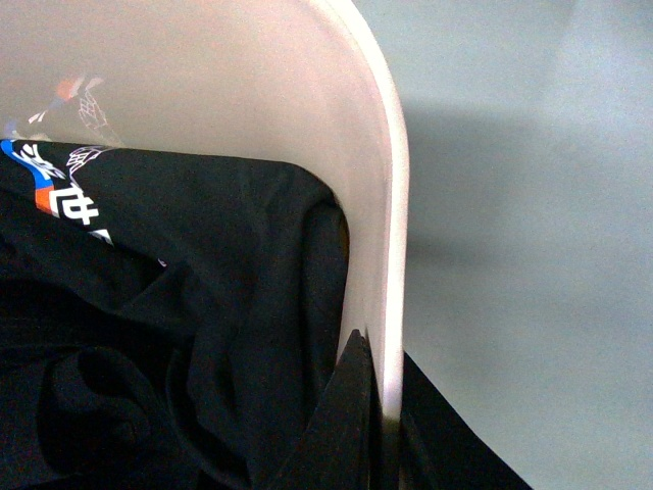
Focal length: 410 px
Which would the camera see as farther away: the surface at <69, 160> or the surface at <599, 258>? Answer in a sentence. Of the surface at <69, 160> and the surface at <599, 258>, the one with the larger depth is the surface at <599, 258>.
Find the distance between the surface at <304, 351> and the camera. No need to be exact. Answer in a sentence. In camera coordinates, the surface at <304, 351> has a depth of 16 centimetres.
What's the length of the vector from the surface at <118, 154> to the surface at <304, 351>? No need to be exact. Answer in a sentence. A string stretched from the surface at <118, 154> to the surface at <304, 351> would measure 14 centimetres.
